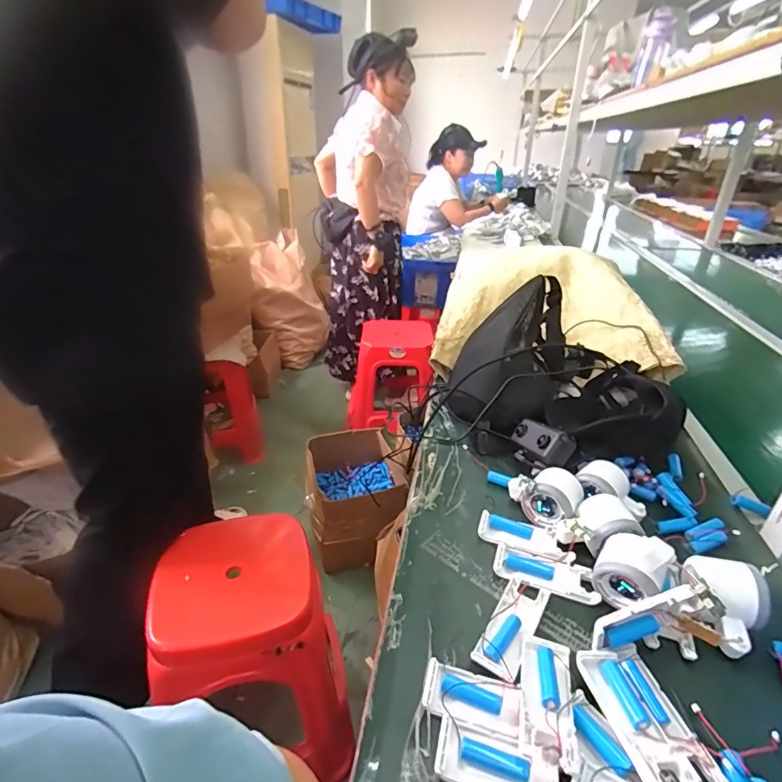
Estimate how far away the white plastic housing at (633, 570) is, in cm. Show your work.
Endpoints: (592, 570), (677, 570)
Physical size ≈ 8.3 cm
Apparent size = 677 - 592 = 85 px
Focal length ≈ 450 px
Depth = focal length * physical size / apparent size = 450 * 8.3 / 85 = 43.9 cm
